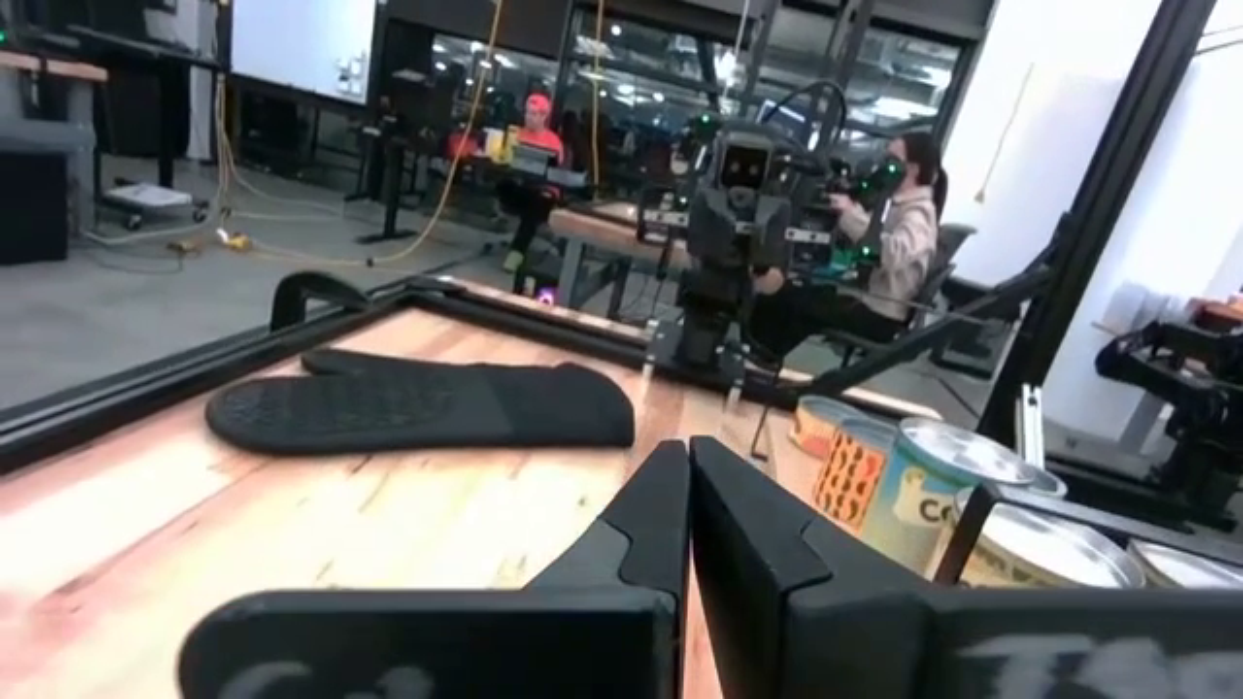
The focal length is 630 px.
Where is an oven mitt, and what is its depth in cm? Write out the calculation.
Position in the image: (381, 404)
Edge pixels: (208, 407), (623, 394)
Apparent size = √((623 - 208)² + (407 - 394)²) = 415 px
Physical size ≈ 33.9 cm
Depth = focal length × physical size / apparent size = 630 × 33.9 / 415 = 51.5 cm
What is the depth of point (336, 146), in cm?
454.3
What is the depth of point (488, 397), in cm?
55.5
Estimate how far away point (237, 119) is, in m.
4.547
